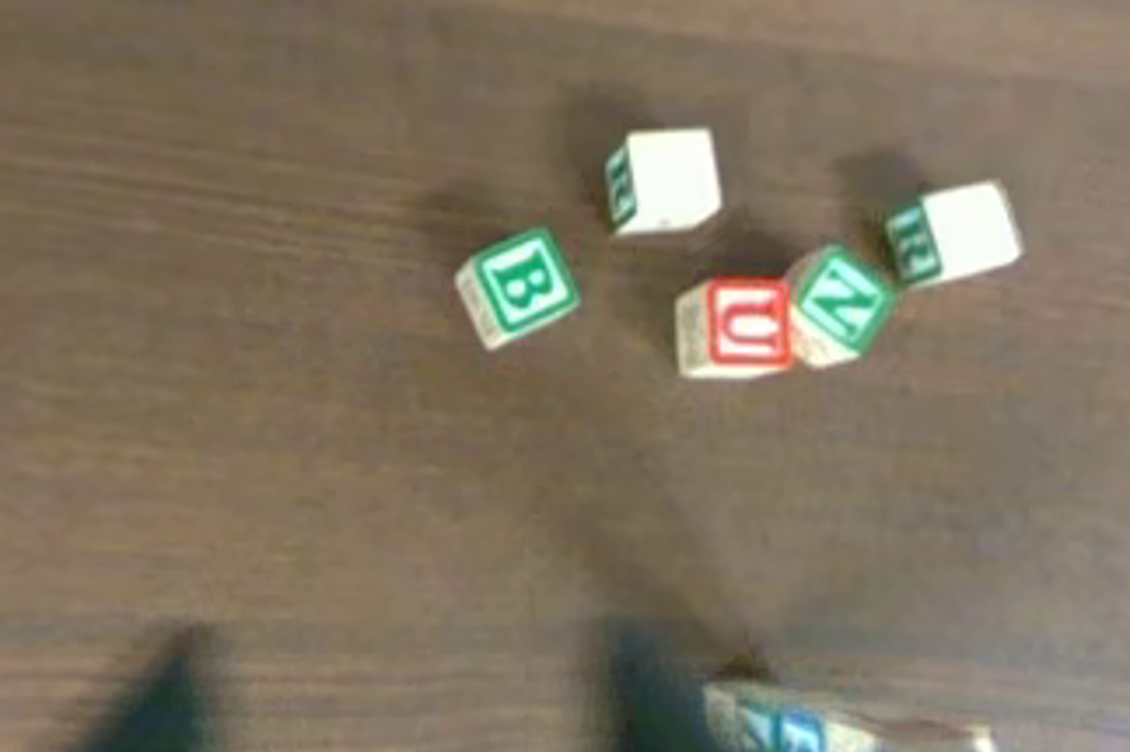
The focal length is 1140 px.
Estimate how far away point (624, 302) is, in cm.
42.2
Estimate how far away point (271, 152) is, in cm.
41.8
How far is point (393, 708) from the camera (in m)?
0.382
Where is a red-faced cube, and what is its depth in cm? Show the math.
Location: (736, 344)
Opposite edges: (676, 328), (788, 328)
Size in the image = 788 − 676 = 112 px
True size ≈ 3.8 cm
Distance = focal length × true size ÷ size in the image = 1140 × 3.8 ÷ 112 = 38.7 cm
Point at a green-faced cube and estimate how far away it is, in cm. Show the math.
Location: (519, 288)
Opposite edges: (471, 310), (565, 263)
Size in the image = √((565 − 471)² + (310 − 263)²) = 105 px
True size ≈ 3.6 cm
Distance = focal length × true size ÷ size in the image = 1140 × 3.6 ÷ 105 = 39.1 cm
